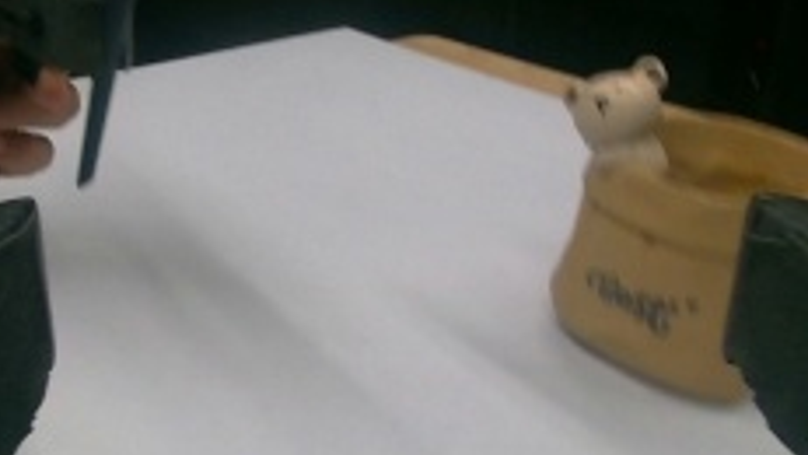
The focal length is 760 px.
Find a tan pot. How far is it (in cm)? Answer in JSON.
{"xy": [645, 274], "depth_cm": 24.8}
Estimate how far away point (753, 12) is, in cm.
152.9
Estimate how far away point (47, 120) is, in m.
0.299
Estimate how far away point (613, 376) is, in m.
0.270
